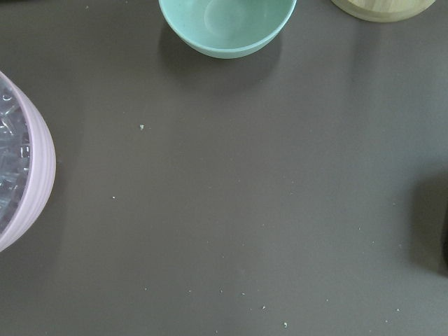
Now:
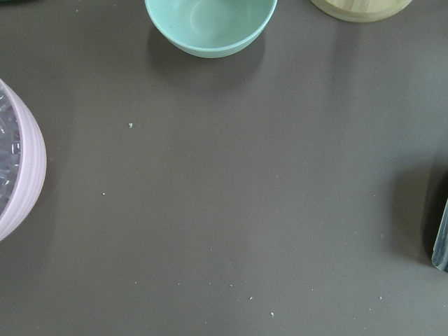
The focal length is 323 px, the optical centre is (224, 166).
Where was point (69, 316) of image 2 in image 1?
[78, 321]
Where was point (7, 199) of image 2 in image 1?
[16, 204]
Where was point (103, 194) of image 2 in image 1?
[113, 198]
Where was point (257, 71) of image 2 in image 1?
[273, 72]
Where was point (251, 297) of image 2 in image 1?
[264, 307]
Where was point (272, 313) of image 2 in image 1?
[285, 324]
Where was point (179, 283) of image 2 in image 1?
[190, 291]
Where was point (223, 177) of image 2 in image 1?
[236, 182]
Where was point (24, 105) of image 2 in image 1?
[33, 106]
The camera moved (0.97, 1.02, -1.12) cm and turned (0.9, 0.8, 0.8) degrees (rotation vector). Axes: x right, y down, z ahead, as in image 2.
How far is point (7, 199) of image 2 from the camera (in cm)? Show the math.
Match in image 1: (16, 204)
Lens distortion: small
Without the rotation = (16, 204) rotated by (-0.9, -0.8, -0.8) degrees = (10, 212)
Shift in y = 212 - 199 = 13 px
Pixels from centre = 212 - 166 = 46 px
Depth = (focal length * move down - pixels from centre * move ahead) / shift = (323 * 1.02 - 46 * (-1.12)) / 13 = (329.46 - (-51.52)) / 13 = 380.98 / 13 = 29.3 cm
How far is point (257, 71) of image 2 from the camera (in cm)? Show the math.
Match in image 1: (273, 72)
Lens distortion: small
Without the rotation = (273, 72) rotated by (-0.9, -0.8, -0.8) degrees = (267, 77)
Shift in x = 267 - 257 = 10 px
Pixels from centre = 267 - 224 = 43 px
Depth = (focal length * move right - pixels from centre * move ahead) / shift = (323 * 0.97 - 43 * (-1.12)) / 10 = (313.31 - (-48.16)) / 10 = 361.47 / 10 = 36.1 cm
